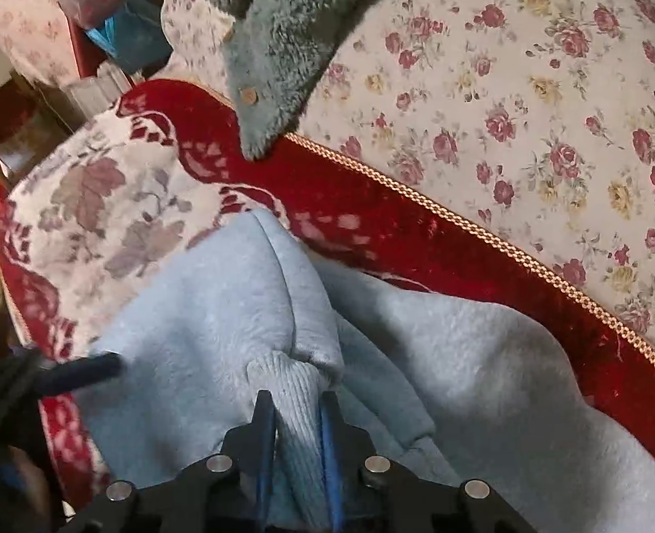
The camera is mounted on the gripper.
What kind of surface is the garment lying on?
A patterned fabric surface
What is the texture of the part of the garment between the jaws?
It has a ribbed knit texture with fine parallel ridges.
The ribbed waistband at (293,385) — depth in inches? Roughly is fine.
5 inches
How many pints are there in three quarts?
There are six pints in three quarts.
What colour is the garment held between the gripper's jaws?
The garment is light blue.
